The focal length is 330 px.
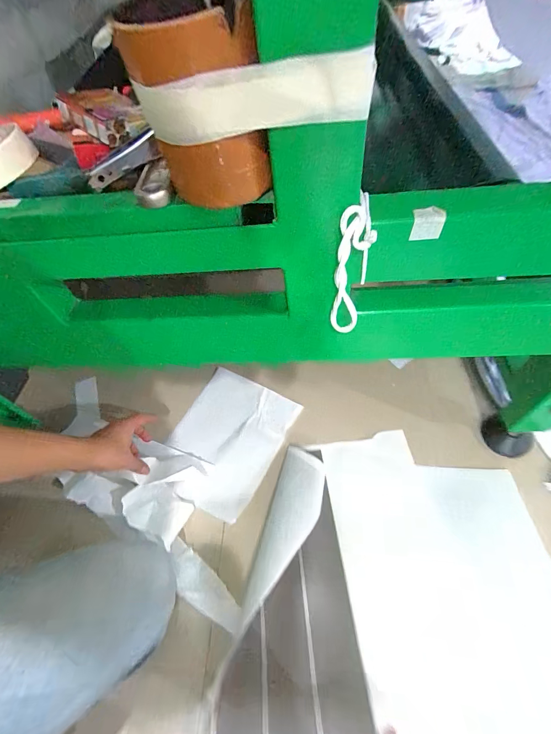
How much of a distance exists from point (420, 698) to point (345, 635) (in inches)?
3.78

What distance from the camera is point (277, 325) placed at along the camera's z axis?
0.34m

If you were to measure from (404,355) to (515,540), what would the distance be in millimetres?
316

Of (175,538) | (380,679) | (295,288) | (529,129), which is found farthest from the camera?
(529,129)

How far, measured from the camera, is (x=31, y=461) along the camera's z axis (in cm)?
39.4

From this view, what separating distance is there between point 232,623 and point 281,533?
136mm

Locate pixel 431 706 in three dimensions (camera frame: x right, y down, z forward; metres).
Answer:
(0.164, 0.357, 0.345)

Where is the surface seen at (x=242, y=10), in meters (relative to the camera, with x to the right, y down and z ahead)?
(-0.016, -0.171, 0.157)

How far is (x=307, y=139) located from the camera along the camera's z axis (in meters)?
0.20

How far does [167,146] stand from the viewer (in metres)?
0.21

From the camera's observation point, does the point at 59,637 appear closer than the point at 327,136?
No

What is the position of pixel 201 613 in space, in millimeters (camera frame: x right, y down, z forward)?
(-108, 361, 479)

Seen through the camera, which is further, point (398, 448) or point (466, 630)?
point (398, 448)

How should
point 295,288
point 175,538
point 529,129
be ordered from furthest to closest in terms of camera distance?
1. point 529,129
2. point 175,538
3. point 295,288

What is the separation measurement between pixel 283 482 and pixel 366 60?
510 mm

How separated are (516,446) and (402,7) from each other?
218.0 cm

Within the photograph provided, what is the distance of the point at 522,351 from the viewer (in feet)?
1.15

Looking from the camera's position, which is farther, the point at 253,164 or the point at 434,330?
the point at 434,330

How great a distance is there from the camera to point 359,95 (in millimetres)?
173

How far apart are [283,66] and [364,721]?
579 millimetres

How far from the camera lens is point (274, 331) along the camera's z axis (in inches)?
13.78

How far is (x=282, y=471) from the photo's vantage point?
55.4 centimetres

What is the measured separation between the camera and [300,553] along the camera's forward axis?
0.47m
